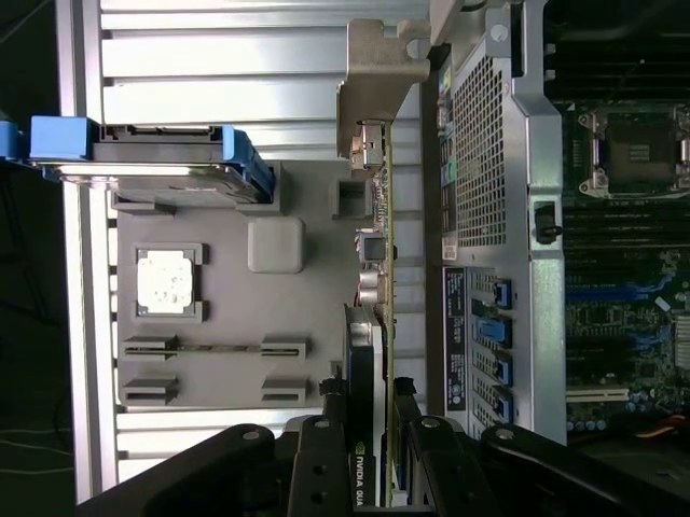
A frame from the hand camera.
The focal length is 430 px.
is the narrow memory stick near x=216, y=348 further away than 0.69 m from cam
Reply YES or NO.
NO
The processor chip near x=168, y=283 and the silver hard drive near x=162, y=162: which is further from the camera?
the processor chip
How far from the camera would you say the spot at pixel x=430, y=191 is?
0.347 m
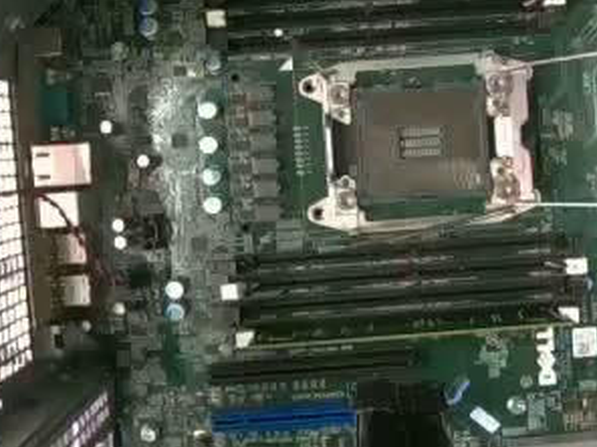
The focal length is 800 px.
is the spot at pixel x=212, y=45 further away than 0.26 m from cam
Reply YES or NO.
YES
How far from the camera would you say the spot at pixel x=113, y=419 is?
0.363 m
